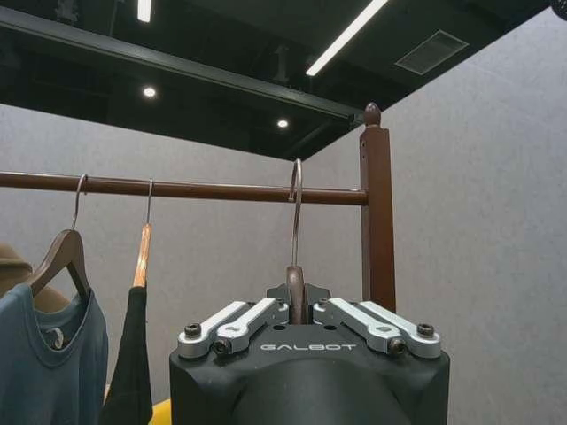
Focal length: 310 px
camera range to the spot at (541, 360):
67.8 centimeters
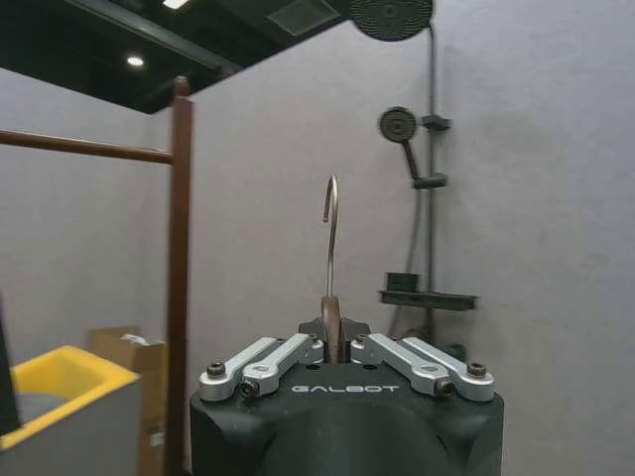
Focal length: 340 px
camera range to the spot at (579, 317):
84.4 centimeters
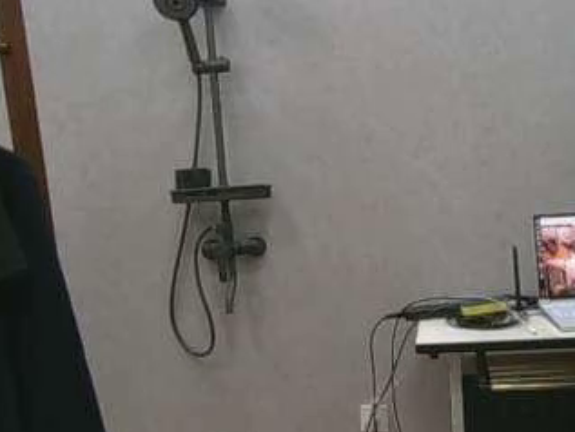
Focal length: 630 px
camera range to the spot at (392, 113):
181.7 centimeters
